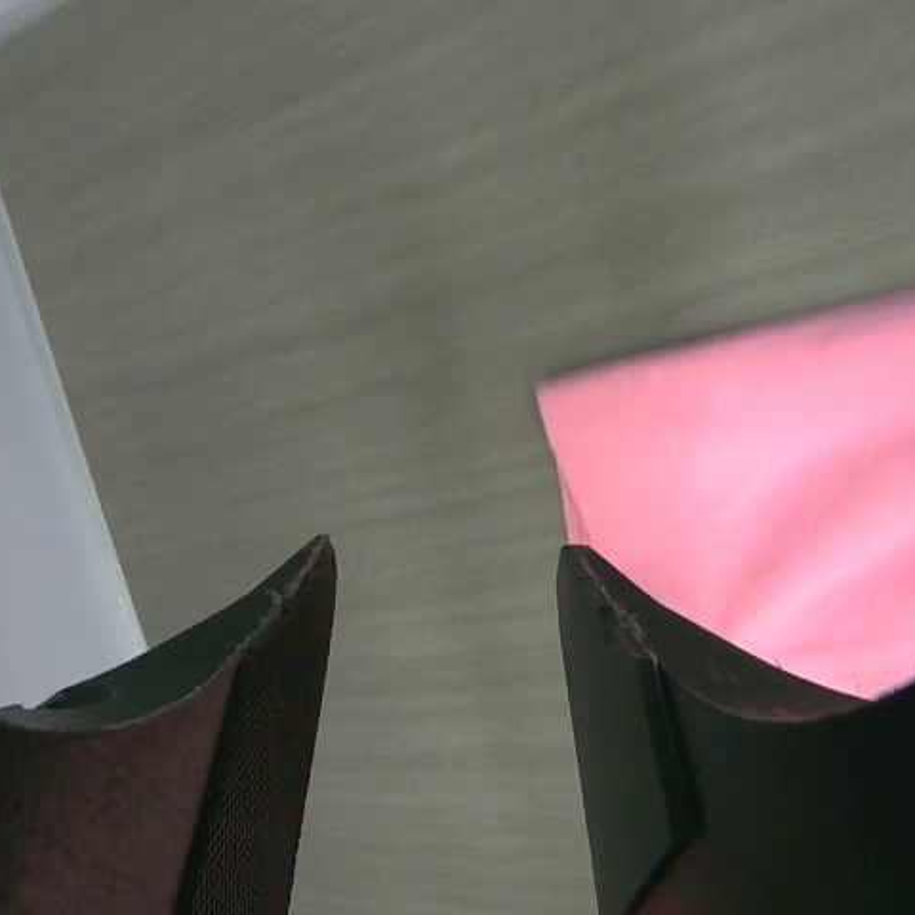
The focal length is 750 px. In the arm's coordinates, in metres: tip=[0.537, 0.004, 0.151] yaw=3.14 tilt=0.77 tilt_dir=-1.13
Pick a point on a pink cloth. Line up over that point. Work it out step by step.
Pink cloth: pixel (841, 487)
Where the gripper would land: (594, 444)
Error right in the picture: about 0.082 m
Error up in the picture: about -0.009 m
Picture right, in the arm's axes = (cos(yaw), sin(yaw)) = (cos(3.14), sin(3.14)) = (-1.000, 0.002)
Picture up, in the arm's axes = (-sin(yaw), cos(yaw)) = (-0.002, -1.000)
Move = error right * picture right + error up * picture up = 0.082 * (-1.000, 0.002) + (-0.009) * (-0.002, -1.000) = (-0.082, 0.009) m
New position = tip + move = (0.537, 0.004) + (-0.082, 0.009) = (0.455, 0.013) m
Length of the move = sqrt((-0.082)^2 + 0.009^2) = 0.082 m
Already lined up (within 0.02 m)? 0.082 >= 0.02, so no
